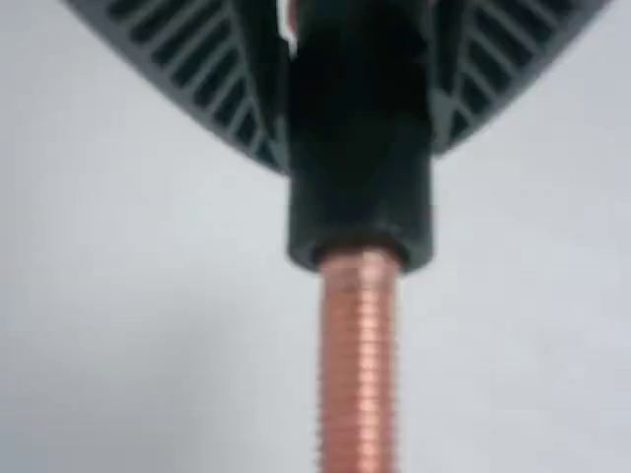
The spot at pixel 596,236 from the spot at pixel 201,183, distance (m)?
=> Approx. 0.170 m
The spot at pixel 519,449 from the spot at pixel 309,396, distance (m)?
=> Approx. 0.101 m
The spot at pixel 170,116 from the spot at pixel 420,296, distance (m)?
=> Approx. 0.133 m
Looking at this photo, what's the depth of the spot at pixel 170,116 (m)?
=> Approx. 0.188 m
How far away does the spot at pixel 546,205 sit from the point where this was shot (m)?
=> Approx. 0.187 m
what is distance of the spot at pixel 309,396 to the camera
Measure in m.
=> Approx. 0.208 m
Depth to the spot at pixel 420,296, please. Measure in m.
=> Approx. 0.198 m
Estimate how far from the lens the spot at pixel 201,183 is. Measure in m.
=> Approx. 0.193 m
